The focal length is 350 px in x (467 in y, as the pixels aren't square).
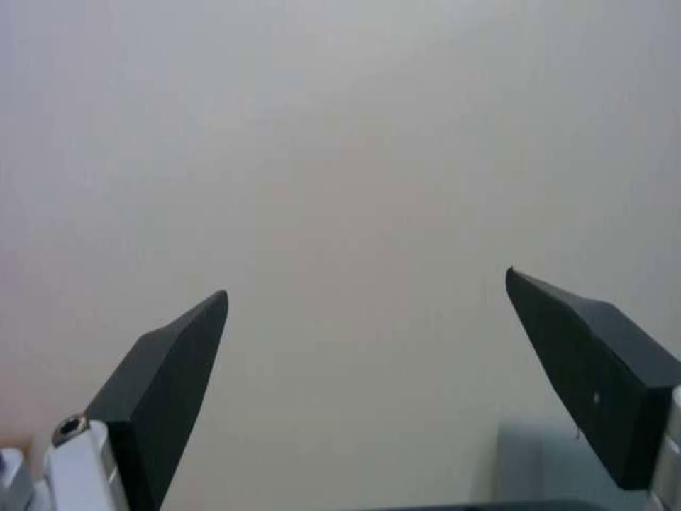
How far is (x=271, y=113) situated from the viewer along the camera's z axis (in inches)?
29.84

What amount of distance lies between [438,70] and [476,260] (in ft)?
1.151

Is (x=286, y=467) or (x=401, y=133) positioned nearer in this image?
(x=286, y=467)

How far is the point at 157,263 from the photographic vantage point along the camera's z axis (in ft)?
2.198

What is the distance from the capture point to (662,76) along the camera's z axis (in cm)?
73.4

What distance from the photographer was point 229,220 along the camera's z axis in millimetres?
708

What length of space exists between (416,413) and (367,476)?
0.133 metres

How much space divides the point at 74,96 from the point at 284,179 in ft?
1.452

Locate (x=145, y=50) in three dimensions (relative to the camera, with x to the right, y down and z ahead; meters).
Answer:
(-0.421, -0.335, 0.733)

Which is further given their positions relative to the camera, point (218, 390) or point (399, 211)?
point (399, 211)

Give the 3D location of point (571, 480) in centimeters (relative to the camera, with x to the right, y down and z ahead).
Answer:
(38.4, 27.9, 57.2)

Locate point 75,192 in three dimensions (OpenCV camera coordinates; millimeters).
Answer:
(-523, -96, 669)

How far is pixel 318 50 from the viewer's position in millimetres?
797

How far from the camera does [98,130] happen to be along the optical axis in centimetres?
69.5

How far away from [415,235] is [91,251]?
654mm

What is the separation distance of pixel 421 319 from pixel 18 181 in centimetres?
82.4

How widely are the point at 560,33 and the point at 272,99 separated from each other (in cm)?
63.8

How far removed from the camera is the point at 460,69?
820mm

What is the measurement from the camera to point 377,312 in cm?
72.2

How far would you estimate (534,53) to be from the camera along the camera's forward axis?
0.747 meters

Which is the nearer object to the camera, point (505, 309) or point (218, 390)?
point (218, 390)
